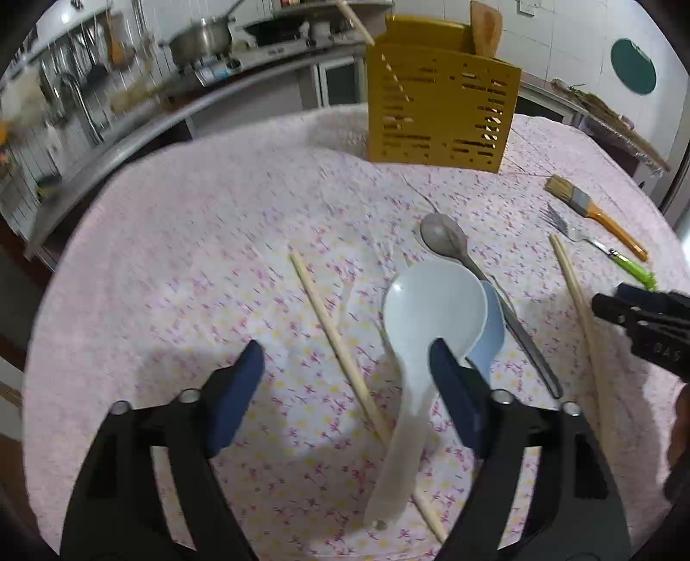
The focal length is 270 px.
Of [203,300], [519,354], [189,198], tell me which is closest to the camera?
[519,354]

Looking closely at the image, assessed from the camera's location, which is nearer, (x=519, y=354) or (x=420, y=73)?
(x=519, y=354)

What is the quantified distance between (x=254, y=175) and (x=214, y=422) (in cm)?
25.8

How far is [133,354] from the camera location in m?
0.149

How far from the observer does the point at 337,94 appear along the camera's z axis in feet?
3.494

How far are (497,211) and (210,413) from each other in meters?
0.255

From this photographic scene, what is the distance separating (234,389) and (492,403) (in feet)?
0.268

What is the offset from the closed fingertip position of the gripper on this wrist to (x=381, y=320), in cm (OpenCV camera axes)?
(2.2, -0.7, 3.1)

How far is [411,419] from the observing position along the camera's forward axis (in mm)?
123

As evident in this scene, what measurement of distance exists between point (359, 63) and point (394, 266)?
132.8 cm

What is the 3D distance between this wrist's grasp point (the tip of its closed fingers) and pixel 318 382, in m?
0.031

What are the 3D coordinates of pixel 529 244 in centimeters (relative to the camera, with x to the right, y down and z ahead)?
(15.9, -2.7, 19.0)

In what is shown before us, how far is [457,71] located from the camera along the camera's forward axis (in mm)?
172

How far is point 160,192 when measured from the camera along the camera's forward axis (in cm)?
27.3

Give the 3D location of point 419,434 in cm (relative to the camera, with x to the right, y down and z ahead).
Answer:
(3.9, 8.3, 11.8)

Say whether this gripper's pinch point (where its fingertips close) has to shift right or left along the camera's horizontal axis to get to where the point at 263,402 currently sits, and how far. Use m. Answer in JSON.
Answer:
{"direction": "left", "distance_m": 0.046}

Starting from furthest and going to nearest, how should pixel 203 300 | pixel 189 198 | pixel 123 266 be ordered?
pixel 189 198
pixel 123 266
pixel 203 300

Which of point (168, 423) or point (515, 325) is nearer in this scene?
point (168, 423)

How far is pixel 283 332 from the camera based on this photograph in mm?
160

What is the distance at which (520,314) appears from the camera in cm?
15.3

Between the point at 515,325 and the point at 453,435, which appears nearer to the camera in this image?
the point at 453,435

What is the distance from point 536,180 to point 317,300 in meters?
0.287

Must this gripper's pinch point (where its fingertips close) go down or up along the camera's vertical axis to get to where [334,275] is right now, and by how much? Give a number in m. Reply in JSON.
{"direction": "up", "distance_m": 0.035}

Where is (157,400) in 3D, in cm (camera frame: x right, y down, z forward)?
(-12.5, 8.4, 13.1)

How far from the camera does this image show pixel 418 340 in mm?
151

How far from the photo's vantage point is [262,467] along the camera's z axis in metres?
0.112

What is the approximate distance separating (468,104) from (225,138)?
0.344m
